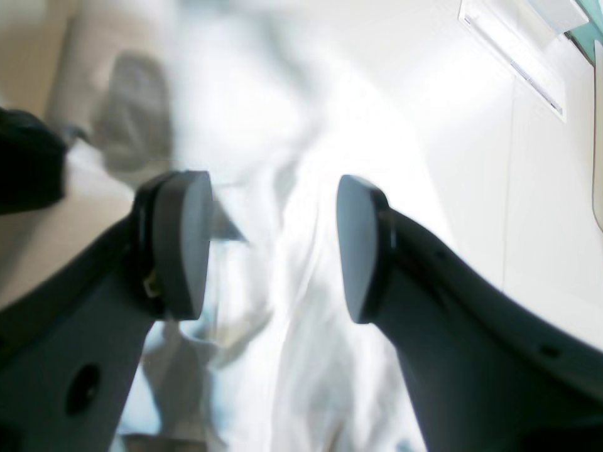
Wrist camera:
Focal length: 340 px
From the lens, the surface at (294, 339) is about 218 millimeters away.
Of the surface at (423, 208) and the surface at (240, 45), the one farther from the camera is the surface at (423, 208).
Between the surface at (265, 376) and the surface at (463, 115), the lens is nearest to the surface at (265, 376).
